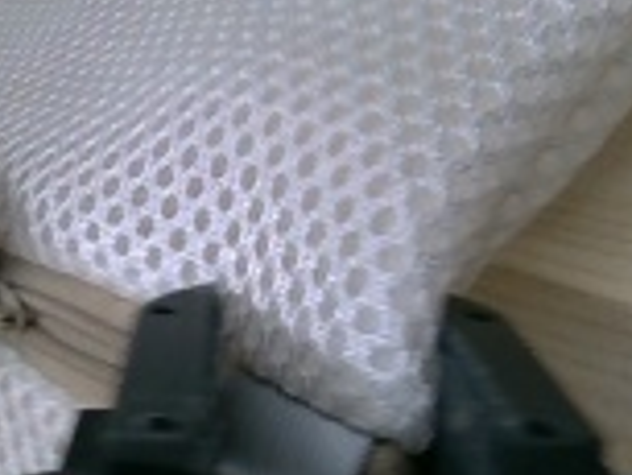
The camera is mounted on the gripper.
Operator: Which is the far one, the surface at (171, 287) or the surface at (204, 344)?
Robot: The surface at (171, 287) is more distant.
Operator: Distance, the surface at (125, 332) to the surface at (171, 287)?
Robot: Estimated: 1.2 cm.
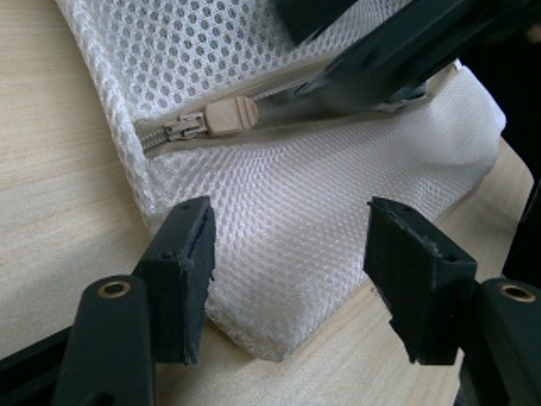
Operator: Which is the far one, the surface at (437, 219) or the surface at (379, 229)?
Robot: The surface at (437, 219) is more distant.
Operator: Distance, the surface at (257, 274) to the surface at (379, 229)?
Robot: Estimated: 3.9 cm.
